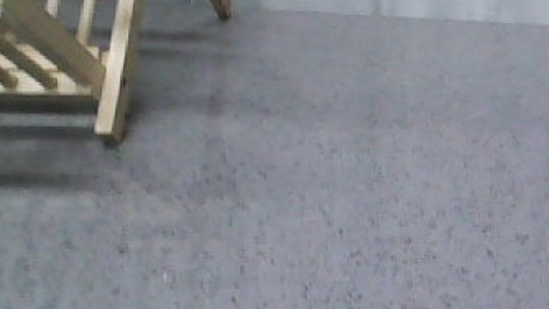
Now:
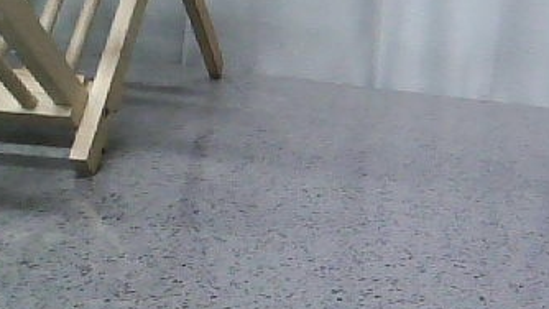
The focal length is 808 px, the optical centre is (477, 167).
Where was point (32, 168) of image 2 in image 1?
[61, 139]
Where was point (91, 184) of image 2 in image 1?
[118, 155]
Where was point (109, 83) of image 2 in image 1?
[123, 55]
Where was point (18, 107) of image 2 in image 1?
[41, 88]
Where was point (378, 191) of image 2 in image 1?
[389, 140]
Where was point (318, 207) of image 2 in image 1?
[332, 163]
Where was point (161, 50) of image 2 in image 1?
out of view
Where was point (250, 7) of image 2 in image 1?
out of view
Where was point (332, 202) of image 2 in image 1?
[346, 156]
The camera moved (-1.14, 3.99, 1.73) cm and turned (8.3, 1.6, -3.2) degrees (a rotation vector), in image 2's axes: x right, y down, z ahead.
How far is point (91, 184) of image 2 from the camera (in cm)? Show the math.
In image 1: (118, 155)
Lens distortion: small
Corrected for the turn = (118, 155) rotated by (-8.3, -1.6, 3.2) degrees = (86, 252)
Disparity in y = 252 - 184 = 68 px
Pixels from centre = 252 - 167 = 85 px
Depth = (focal length * move down - pixels from centre * move ahead) / disparity = (808 * 3.99 - 85 * 1.73) / 68 = (3223.92 - 147.05) / 68 = 3076.87 / 68 = 45.2 cm
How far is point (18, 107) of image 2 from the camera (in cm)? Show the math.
In image 1: (41, 88)
Lens distortion: too large to triangulate
Depth ~ 45.5 cm
